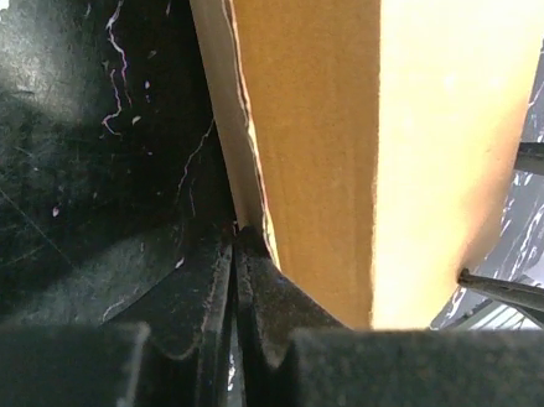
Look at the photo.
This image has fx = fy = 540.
Measured from the camera, the point at x=150, y=113 is 5 in away.
From the lens, the point at x=150, y=209 is about 6 in away.
Seen from the camera, the point at x=408, y=42 lies at a depth of 4 in.
In this image, the depth of the point at x=488, y=199 is roughly 8 in.
Of the two, the point at x=56, y=405 and the point at x=184, y=55, the farther is the point at x=184, y=55.
The 3D distance between the point at x=150, y=209 and the point at x=56, y=405 comes to 5 in.
From the viewpoint of this photo, the point at x=331, y=11 is 4 in away.
